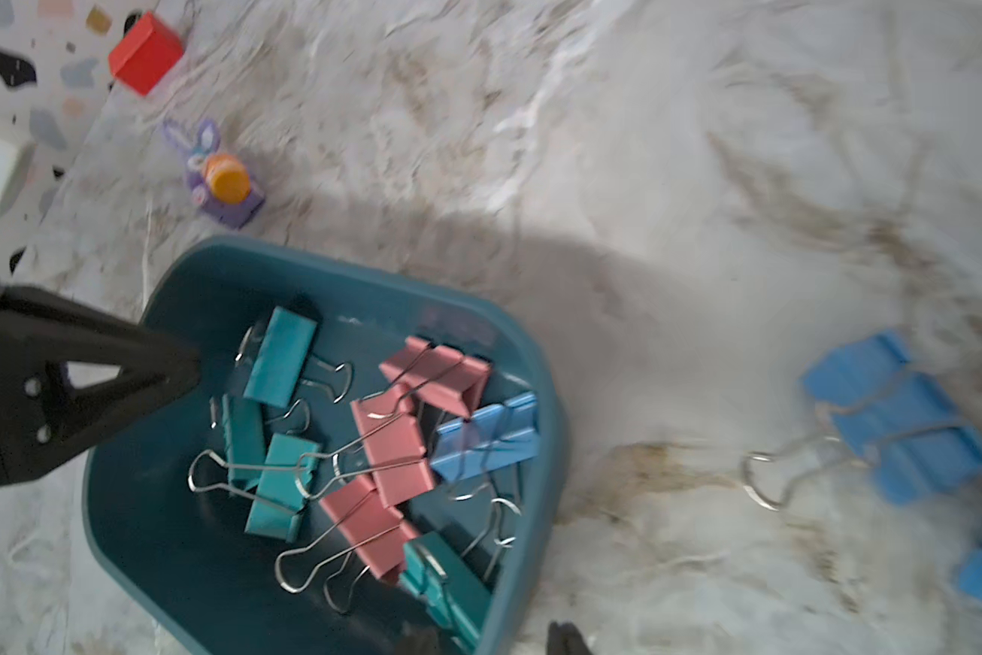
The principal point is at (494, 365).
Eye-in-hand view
(1) Compute the position of the purple-and-orange toy relative to the camera in millimetres. Axis convention: x right, y down, z forward.
Solution: [-177, -110, 330]
